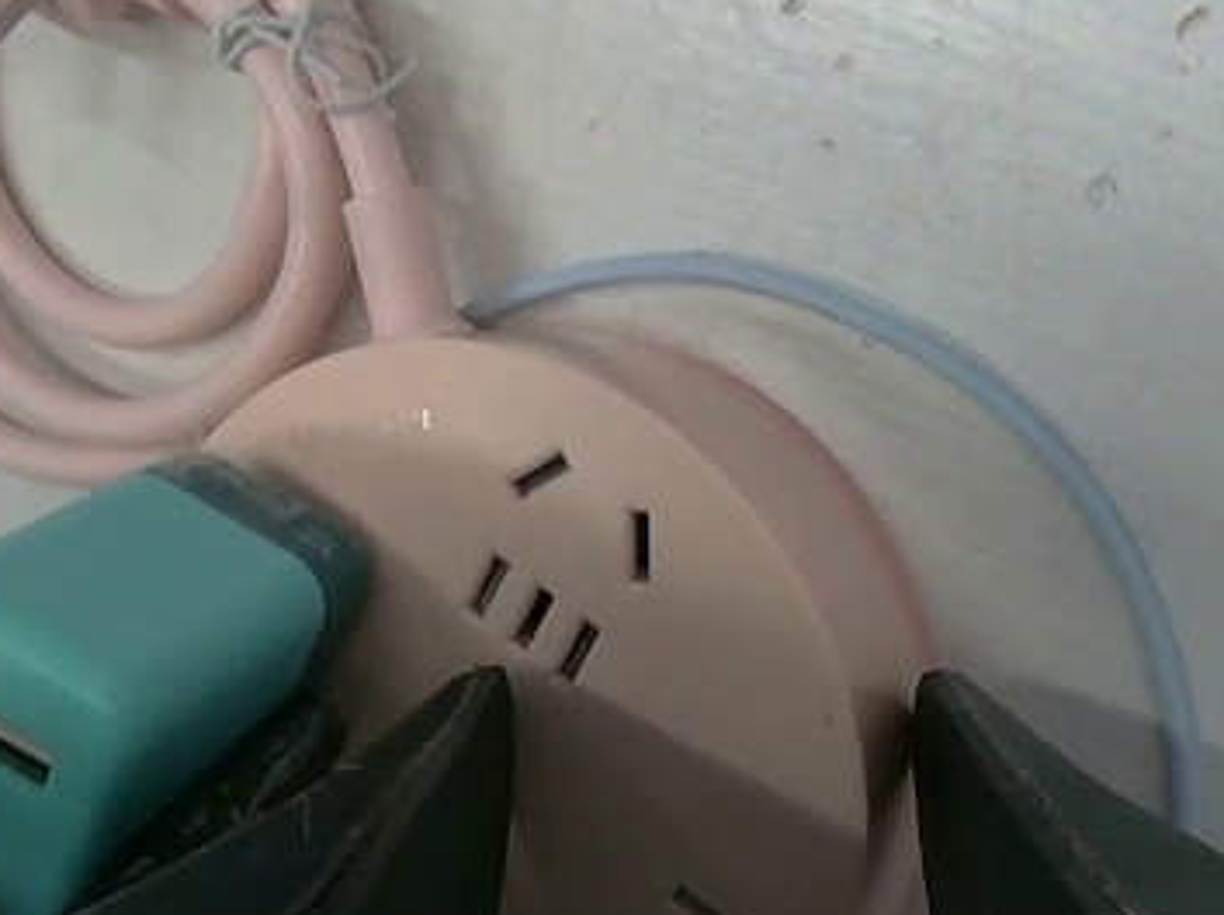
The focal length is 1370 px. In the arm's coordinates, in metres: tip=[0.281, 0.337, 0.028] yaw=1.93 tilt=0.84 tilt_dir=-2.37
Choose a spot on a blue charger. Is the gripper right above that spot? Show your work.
Blue charger: pixel (64, 674)
Where the gripper would land: (715, 705)
Offset right in the image: about -0.037 m
Offset up in the image: about 0.011 m
Image right, in the arm's axes = (cos(yaw), sin(yaw)) = (cos(1.93), sin(1.93)) = (-0.352, 0.936)
Image up, in the arm's axes = (-sin(yaw), cos(yaw)) = (-0.936, -0.352)
Move = offset right * image right + offset up * image up = -0.037 * (-0.352, 0.936) + 0.011 * (-0.936, -0.352) = (0.003, -0.039) m
Target = tip + move = (0.281, 0.337) + (0.003, -0.039) = (0.284, 0.298) m
Length of the move = sqrt(0.003^2 + (-0.039)^2) = 0.039 m
Lined up (within 0.02 m)? 0.039 >= 0.02, so no
